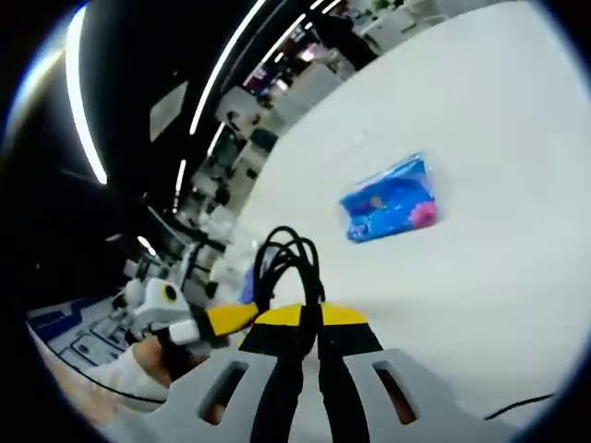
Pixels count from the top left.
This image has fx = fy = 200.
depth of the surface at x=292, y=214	18 in
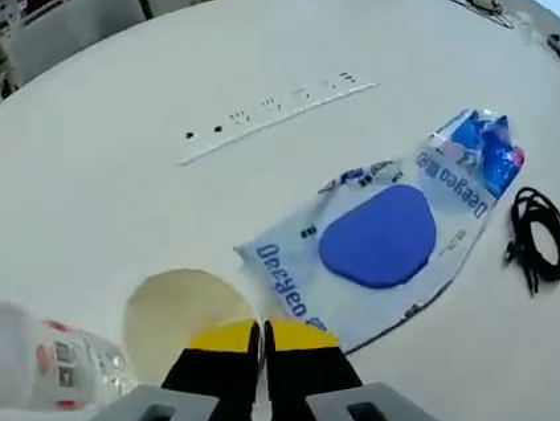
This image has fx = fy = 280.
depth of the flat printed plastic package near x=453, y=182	9 in
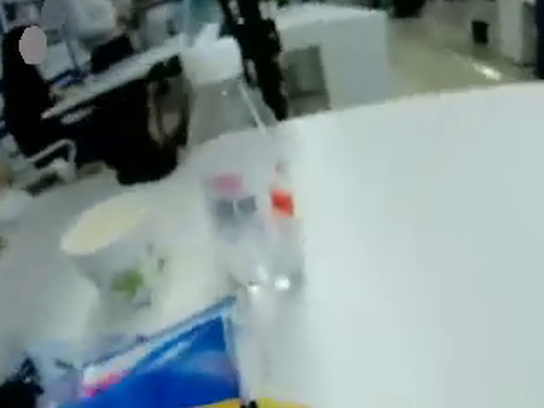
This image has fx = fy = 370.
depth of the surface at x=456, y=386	7 in
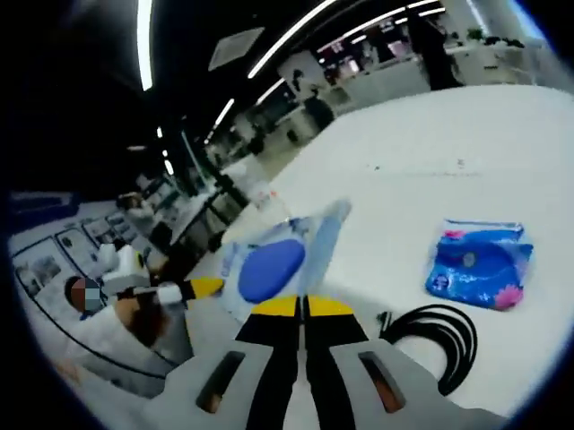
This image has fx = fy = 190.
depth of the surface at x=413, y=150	15 in
